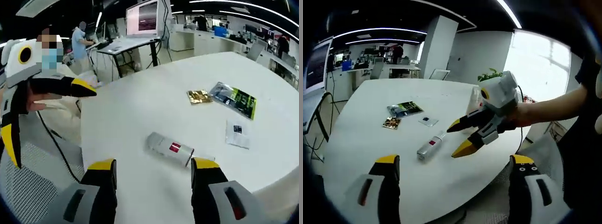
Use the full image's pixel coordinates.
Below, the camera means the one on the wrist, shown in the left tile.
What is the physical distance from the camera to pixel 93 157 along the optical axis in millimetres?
210

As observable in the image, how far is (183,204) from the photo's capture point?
123mm

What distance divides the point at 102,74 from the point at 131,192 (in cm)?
178.3

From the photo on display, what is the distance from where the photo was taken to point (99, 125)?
10.92 inches

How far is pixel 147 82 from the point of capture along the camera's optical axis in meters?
0.405

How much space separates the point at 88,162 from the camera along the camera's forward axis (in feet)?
0.657

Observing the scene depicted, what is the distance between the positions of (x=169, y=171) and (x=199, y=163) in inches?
3.80

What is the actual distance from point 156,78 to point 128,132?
253mm

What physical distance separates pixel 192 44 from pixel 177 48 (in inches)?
22.87

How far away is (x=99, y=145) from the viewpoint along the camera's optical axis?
23.1cm

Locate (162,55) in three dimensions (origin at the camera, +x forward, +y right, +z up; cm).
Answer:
(300.8, 38.1, 166.7)

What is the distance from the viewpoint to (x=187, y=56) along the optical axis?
275.1 centimetres

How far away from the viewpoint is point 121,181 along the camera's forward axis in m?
0.166

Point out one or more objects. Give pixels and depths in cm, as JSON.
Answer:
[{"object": "small silver bottle", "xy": [171, 148], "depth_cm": 17.4}, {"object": "white worktop", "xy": [144, 102], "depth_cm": 31.9}]

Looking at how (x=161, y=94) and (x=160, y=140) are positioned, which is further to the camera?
(x=161, y=94)

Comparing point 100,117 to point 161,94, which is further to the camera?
point 161,94

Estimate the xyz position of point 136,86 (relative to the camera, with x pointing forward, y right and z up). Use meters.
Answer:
(0.395, -0.048, 0.092)

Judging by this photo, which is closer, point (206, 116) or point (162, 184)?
point (162, 184)
